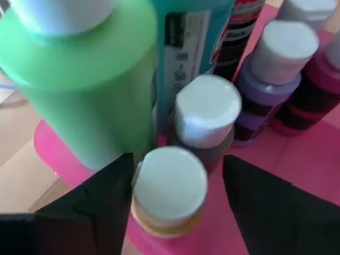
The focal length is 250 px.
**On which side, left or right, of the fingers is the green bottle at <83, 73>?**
Left.

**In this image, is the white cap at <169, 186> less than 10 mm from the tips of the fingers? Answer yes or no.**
No.

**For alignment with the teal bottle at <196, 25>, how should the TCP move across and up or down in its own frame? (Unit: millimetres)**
Right 6 mm / up 58 mm.

